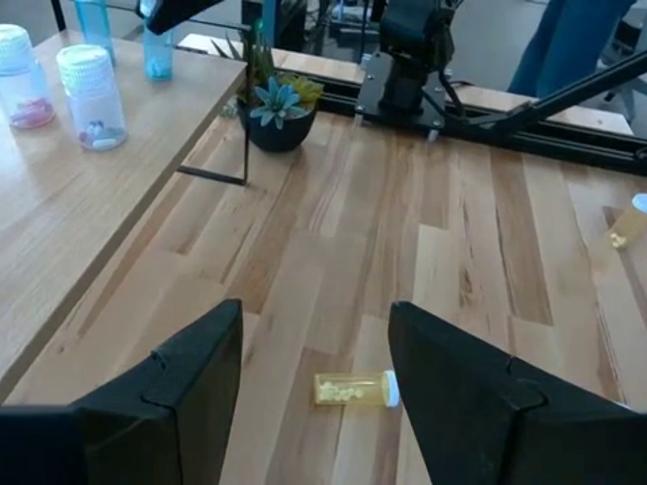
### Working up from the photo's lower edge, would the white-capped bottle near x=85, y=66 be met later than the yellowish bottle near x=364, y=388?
yes

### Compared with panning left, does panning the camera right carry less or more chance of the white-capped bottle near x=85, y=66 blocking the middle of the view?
less

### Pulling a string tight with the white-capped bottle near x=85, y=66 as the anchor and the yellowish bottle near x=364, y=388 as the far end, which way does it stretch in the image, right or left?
right

